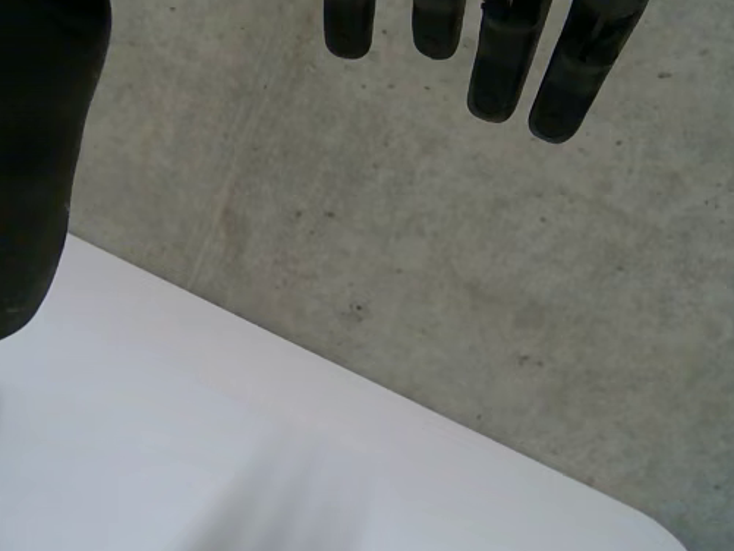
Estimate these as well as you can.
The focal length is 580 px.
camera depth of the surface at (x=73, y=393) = 45 cm
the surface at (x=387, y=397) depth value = 70 cm
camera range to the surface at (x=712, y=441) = 68 cm
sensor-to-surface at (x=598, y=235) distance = 65 cm
